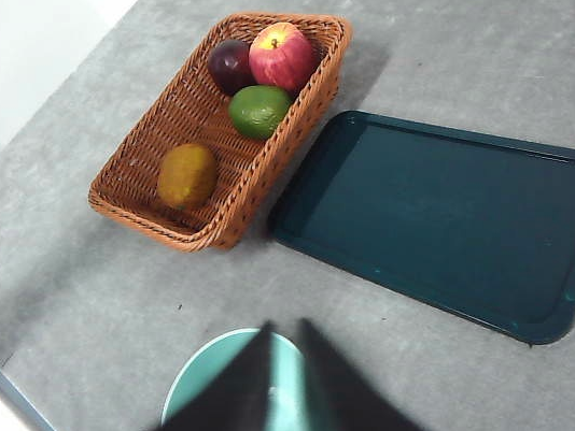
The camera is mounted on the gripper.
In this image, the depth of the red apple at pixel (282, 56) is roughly nineteen inches.
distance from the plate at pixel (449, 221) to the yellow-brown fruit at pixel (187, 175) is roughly ten inches
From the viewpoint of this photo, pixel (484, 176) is sixteen inches away.
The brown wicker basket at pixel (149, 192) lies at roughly twenty-two inches from the camera.
